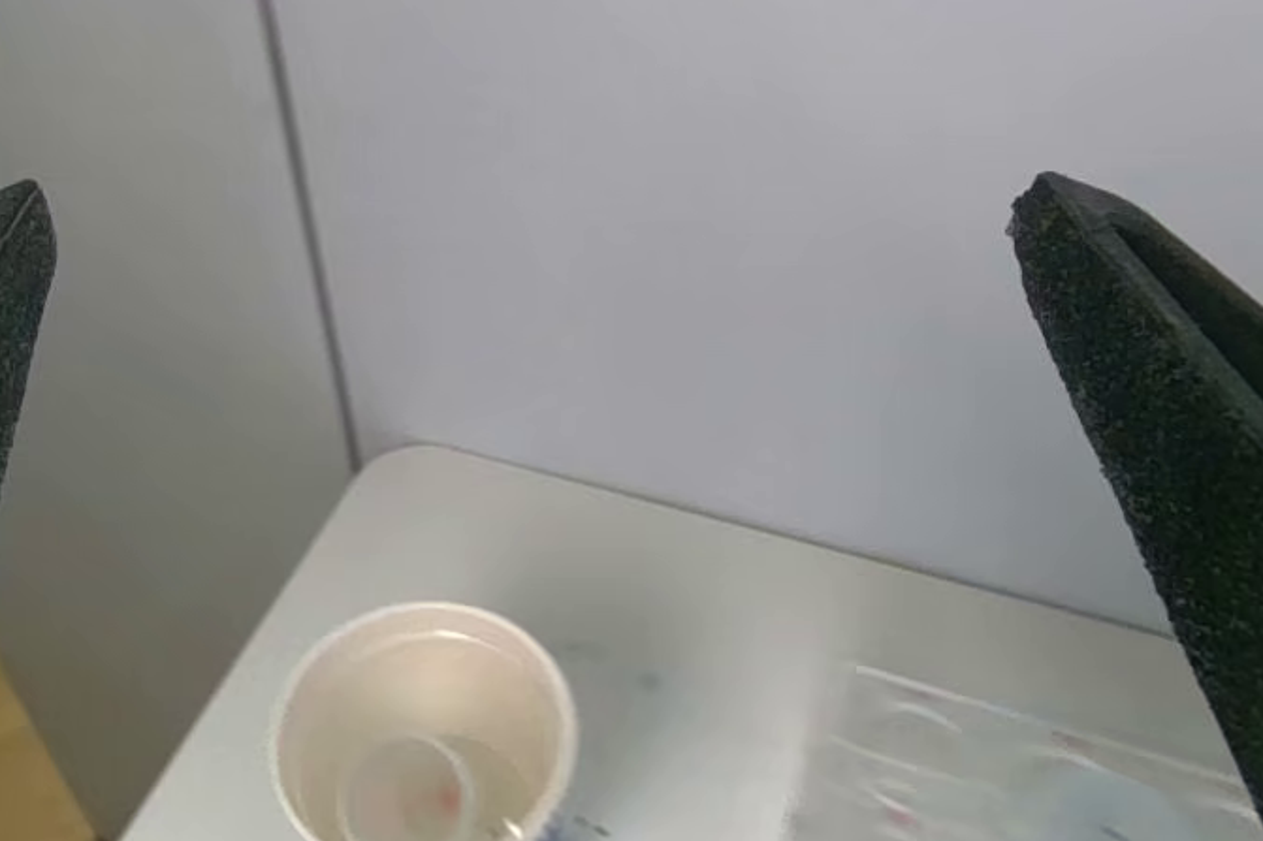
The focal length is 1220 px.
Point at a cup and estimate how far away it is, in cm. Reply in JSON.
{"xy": [428, 732], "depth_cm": 34.7}
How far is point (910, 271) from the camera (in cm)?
39.2
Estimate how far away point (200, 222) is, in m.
0.54
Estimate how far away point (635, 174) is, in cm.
41.8
